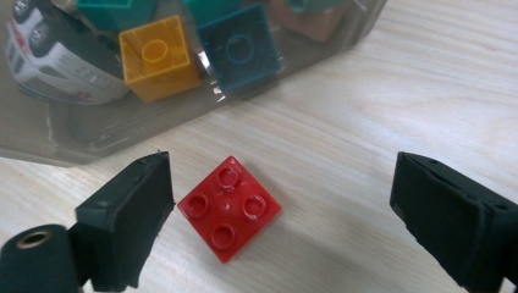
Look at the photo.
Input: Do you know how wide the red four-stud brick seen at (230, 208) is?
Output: 1.2 in.
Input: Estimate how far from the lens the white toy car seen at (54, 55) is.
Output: 4.3 in.
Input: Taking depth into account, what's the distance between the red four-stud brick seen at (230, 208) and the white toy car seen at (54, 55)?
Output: 3.8 in.
